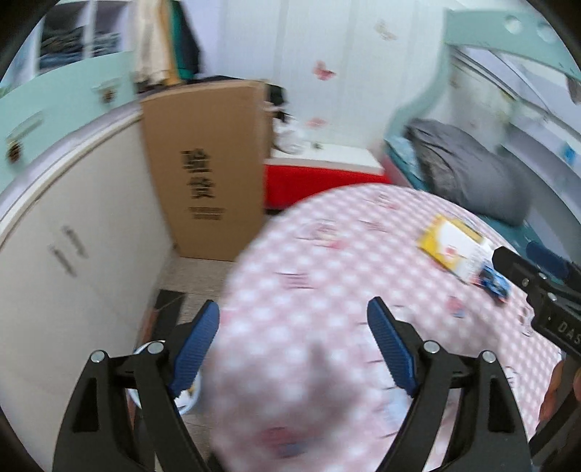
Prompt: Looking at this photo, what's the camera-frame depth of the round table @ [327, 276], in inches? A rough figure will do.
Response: 9 inches

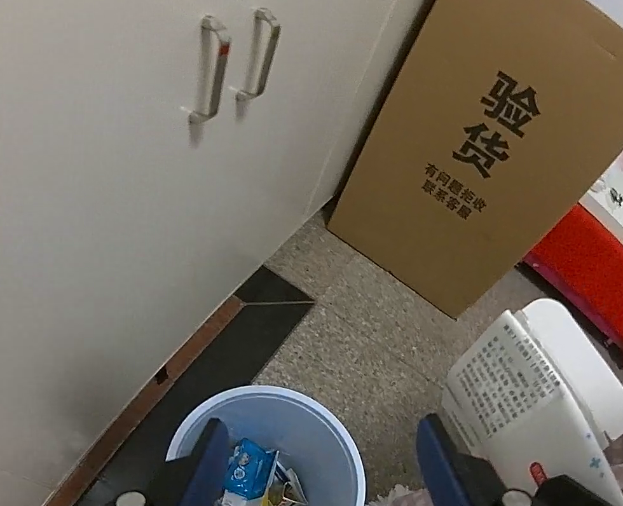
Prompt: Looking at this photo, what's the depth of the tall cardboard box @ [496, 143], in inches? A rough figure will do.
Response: 27 inches

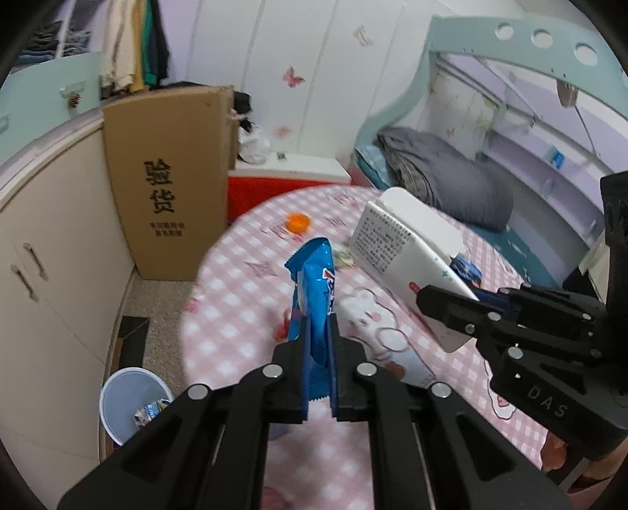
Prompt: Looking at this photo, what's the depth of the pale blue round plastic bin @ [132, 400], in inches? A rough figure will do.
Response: 20 inches

